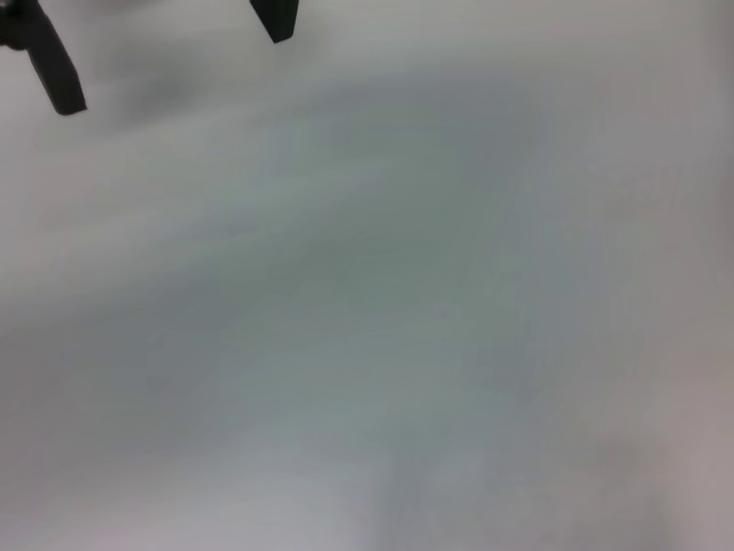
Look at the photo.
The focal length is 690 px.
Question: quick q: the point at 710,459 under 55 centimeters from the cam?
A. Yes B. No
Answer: A

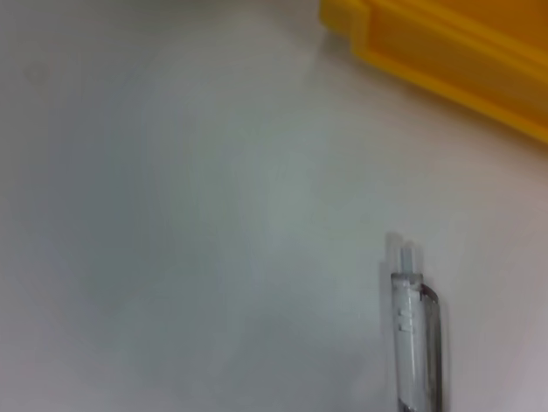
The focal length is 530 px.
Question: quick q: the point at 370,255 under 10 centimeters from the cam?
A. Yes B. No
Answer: B

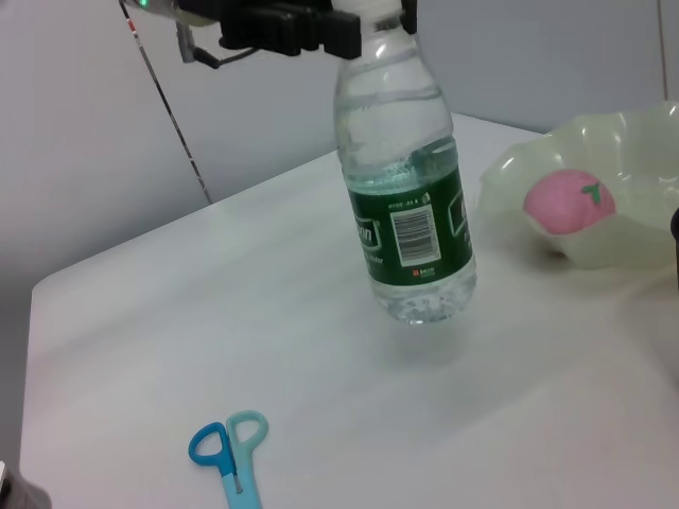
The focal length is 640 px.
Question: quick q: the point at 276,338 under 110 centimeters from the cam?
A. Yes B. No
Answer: A

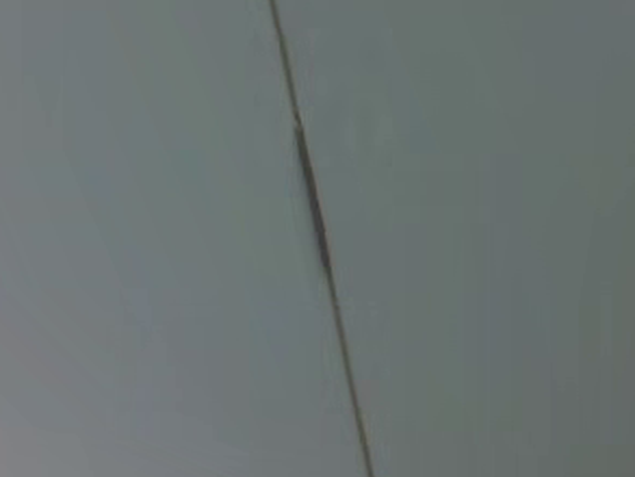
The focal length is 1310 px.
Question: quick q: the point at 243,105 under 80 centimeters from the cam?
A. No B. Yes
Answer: B

